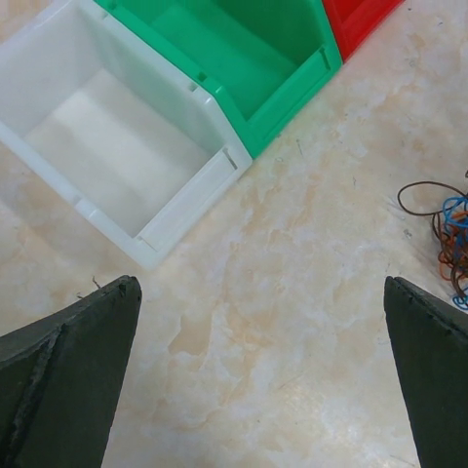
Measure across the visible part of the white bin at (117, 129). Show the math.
Physical span ≈ 18.5 cm
Edges: (15, 35), (206, 210)
Apparent span = sqrt((206 - 15)^2 + (210 - 35)^2) = 259 px
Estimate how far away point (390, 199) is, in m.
0.370
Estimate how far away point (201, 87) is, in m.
0.296
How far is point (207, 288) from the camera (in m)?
0.342
